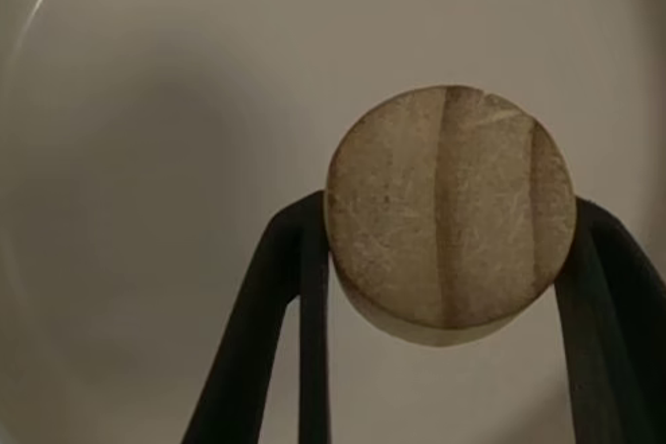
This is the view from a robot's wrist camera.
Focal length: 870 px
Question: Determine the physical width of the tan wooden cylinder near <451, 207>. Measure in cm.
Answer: 3.1 centimetres

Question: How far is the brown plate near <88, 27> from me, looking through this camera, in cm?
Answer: 24.5 centimetres

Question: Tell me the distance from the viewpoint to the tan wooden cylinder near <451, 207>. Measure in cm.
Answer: 10.7 centimetres

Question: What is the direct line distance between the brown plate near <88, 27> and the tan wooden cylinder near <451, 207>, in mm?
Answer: 173 millimetres

